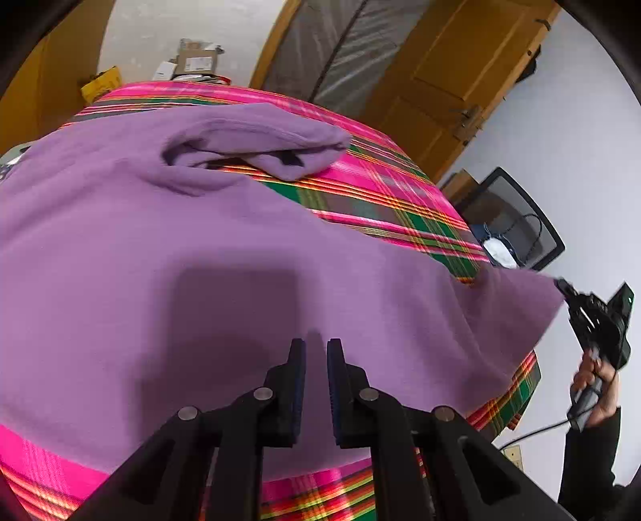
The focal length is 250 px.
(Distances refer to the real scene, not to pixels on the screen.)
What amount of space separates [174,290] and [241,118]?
0.171 meters

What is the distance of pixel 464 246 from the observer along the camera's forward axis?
36.5 cm

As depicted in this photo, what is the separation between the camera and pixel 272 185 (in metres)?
0.234

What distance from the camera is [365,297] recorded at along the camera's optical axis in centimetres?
18.9

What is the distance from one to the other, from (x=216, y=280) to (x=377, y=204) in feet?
0.769

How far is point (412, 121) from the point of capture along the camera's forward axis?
988 millimetres

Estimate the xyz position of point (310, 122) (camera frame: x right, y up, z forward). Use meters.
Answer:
(-0.008, 0.165, 0.217)

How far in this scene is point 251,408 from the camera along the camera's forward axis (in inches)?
2.76

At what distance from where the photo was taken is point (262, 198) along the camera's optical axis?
18.6cm

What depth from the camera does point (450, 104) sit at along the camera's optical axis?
74.7cm

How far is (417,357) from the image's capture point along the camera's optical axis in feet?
0.578

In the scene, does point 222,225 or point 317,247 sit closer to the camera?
point 222,225

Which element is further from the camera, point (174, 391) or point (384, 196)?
point (384, 196)

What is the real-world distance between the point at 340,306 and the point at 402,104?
1411mm

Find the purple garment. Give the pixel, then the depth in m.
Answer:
[200, 249], 0.150 m

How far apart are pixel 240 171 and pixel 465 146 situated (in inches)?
36.94

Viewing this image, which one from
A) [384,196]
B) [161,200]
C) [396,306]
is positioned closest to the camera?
[161,200]

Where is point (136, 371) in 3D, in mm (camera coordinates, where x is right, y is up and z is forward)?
(-93, -46, 95)
